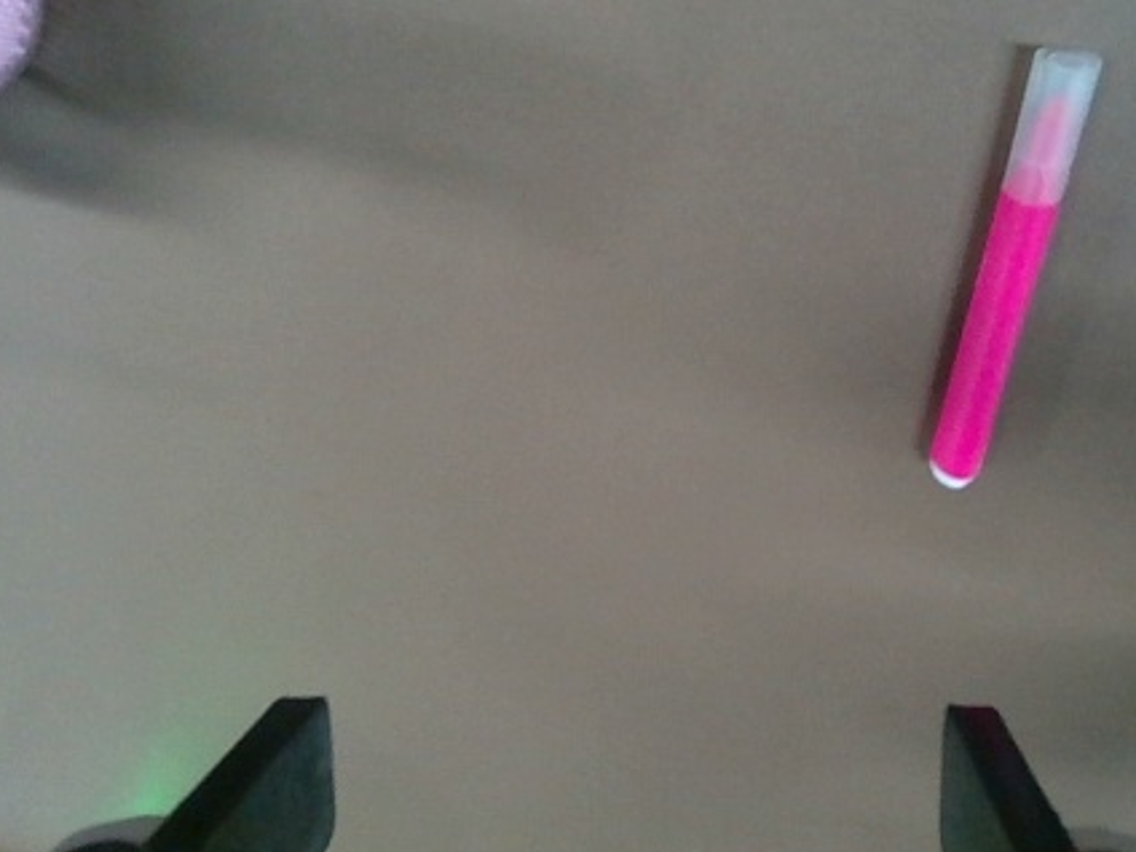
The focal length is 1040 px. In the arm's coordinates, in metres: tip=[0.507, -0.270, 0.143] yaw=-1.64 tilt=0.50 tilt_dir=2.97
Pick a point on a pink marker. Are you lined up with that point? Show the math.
Pink marker: at (1065, 76)
Spot straight below the gripper: (691, 298)
Gap right in the image: about 0.090 m
Gap up in the image: about 0.066 m
Image right, in the arm's axes = (cos(yaw), sin(yaw)) = (cos(-1.64), sin(-1.64)) = (-0.069, -0.998)
Image up, in the arm's axes = (-sin(yaw), cos(yaw)) = (0.998, -0.069)
Move = gap right * image right + gap up * image up = 0.090 * (-0.069, -0.998) + 0.066 * (0.998, -0.069) = (0.060, -0.094) m
New position = tip + move = (0.507, -0.270) + (0.060, -0.094) = (0.567, -0.364) m
Length of the move = sqrt(0.060^2 + (-0.094)^2) = 0.112 m
Lined up (within 0.02 m)? 0.112 >= 0.02, so no
